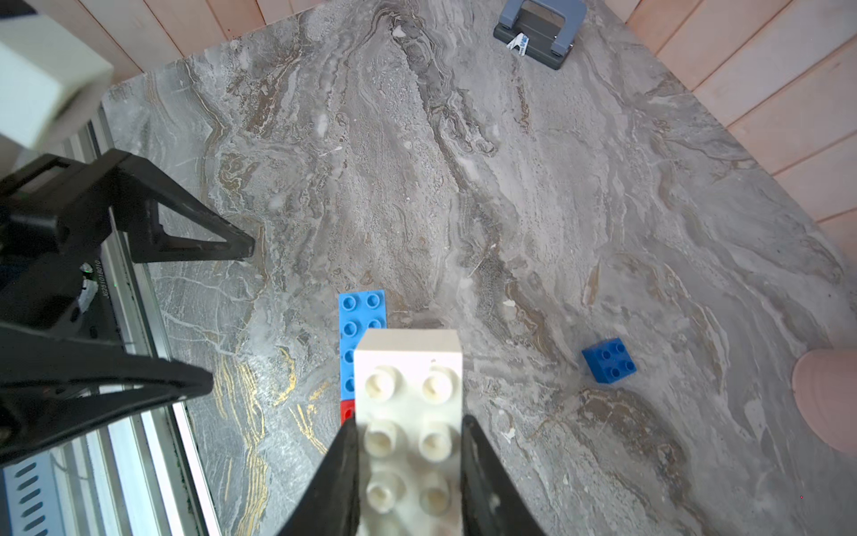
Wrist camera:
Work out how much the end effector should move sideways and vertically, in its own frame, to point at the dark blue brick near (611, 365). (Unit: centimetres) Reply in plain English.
Aligning the claw with the dark blue brick near (611, 365) in the gripper's frame takes 19.1 centimetres right and 12.2 centimetres down.
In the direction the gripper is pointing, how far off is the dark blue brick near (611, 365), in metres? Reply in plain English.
Only counting the approach direction, the dark blue brick near (611, 365) is forward of the fingertip plane by 0.157 metres.
